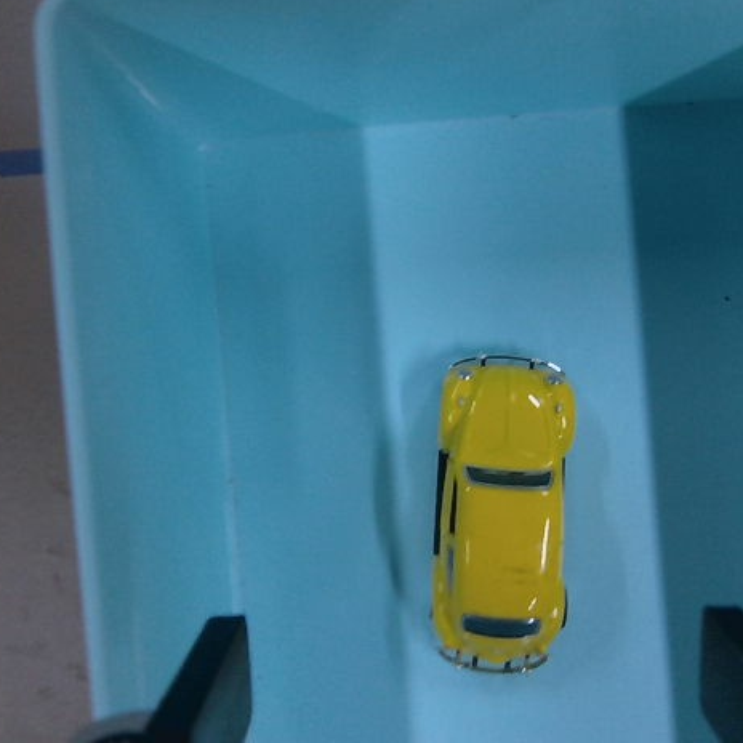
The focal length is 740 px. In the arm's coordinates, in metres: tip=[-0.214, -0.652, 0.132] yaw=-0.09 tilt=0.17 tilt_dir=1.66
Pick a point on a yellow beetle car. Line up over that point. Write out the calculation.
Yellow beetle car: at (505, 405)
Going straight down, the gripper lands at: (461, 553)
Gap right in the picture ~ 0.016 m
Gap up in the picture ~ 0.049 m
Picture right, in the arm's axes = (cos(yaw), sin(yaw)) = (cos(-0.09), sin(-0.09)) = (0.996, -0.090)
Picture up, in the arm's axes = (-sin(yaw), cos(yaw)) = (0.090, 0.996)
Move = gap right * picture right + gap up * picture up = 0.016 * (0.996, -0.090) + 0.049 * (0.090, 0.996) = (0.020, 0.047) m
Goal = tip + move = (-0.214, -0.652) + (0.020, 0.047) = (-0.194, -0.605) m
Distance to move = sqrt(0.020**2 + 0.047**2) = 0.051 m
Already lined up (within 0.02 m)? 0.051 >= 0.02, so no
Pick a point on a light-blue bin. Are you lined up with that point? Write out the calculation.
Light-blue bin: at (345, 183)
Going straight down, the gripper lands at: (461, 553)
Gap right in the picture ~ -0.041 m
Gap up in the picture ~ 0.135 m
Picture right, in the arm's axes = (cos(yaw), sin(yaw)) = (cos(-0.09), sin(-0.09)) = (0.996, -0.090)
Picture up, in the arm's axes = (-sin(yaw), cos(yaw)) = (0.090, 0.996)
Move = gap right * picture right + gap up * picture up = -0.041 * (0.996, -0.090) + 0.135 * (0.090, 0.996) = (-0.029, 0.138) m
Goal = tip + move = (-0.214, -0.652) + (-0.029, 0.138) = (-0.243, -0.514) m
Distance to move = sqrt((-0.029)**2 + 0.138**2) = 0.141 m
Lined up (within 0.02 m)? 0.141 >= 0.02, so no
